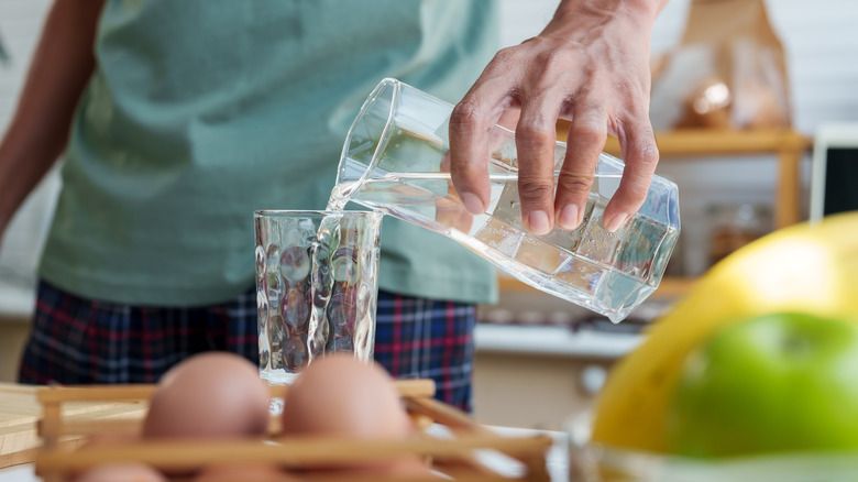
deeper object, the drinking glass at (314, 287) vs the brown egg at (347, 408): The drinking glass
depth at the glass pitcher at (497, 233): 86.8cm
the wooden slat at (278, 451) depth (from camera): 49.0cm
measured depth of the plaid pajama pants at (230, 328): 102.2cm
pixel (397, 33) camera depth: 102.1cm
pixel (417, 151) distance from lens: 84.6cm
